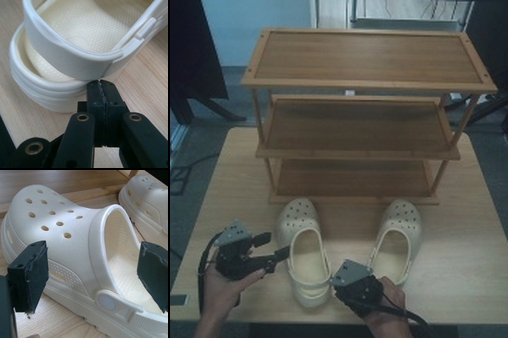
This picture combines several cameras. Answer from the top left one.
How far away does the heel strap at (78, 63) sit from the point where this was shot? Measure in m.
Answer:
It's about 0.095 metres away.
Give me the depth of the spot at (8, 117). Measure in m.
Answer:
I'd estimate 0.138 metres.
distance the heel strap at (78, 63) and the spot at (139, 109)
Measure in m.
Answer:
The distance is about 0.091 metres.
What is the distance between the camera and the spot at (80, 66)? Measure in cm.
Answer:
About 9.6 centimetres from the camera.
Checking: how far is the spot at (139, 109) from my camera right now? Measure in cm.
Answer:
It's about 15.3 centimetres away.
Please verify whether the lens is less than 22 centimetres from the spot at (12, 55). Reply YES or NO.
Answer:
YES
